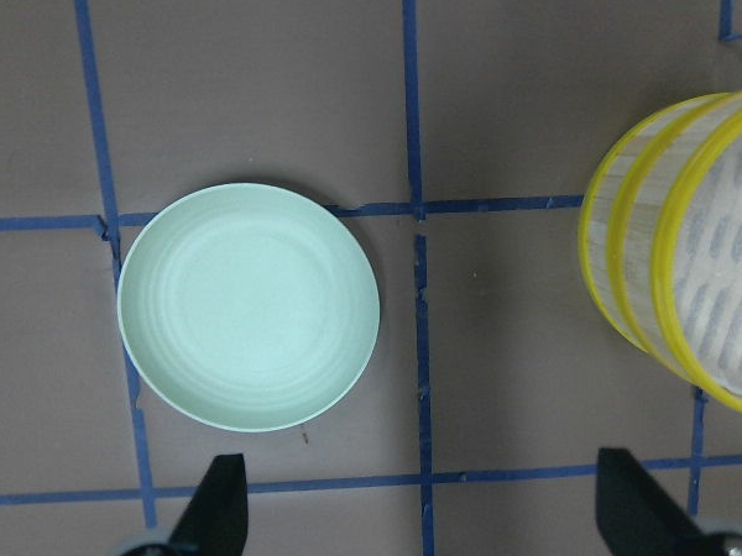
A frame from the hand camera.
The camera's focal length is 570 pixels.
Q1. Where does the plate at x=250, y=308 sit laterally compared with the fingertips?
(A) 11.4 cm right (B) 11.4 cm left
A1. B

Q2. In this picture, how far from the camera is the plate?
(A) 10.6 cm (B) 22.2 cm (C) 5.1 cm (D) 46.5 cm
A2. D

